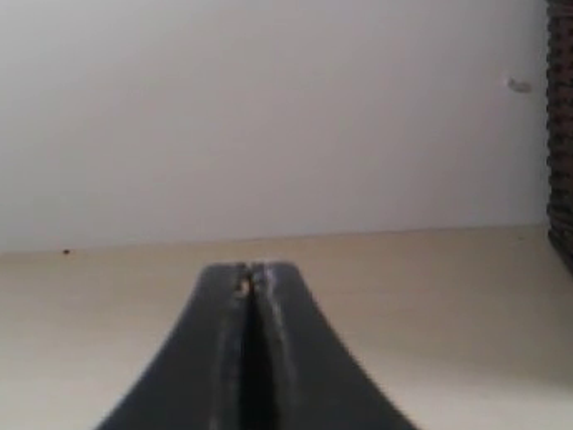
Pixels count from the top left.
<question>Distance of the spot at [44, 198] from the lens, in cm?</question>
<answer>67.8 centimetres</answer>
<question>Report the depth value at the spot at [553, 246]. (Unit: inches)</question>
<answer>25.6 inches</answer>
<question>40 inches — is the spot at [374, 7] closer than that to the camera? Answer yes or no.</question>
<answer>yes</answer>
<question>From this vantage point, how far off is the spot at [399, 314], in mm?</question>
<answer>574 millimetres</answer>
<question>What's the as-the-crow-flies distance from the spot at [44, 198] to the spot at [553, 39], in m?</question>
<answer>0.418 metres</answer>
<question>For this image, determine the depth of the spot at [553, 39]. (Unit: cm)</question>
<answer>58.0 centimetres</answer>
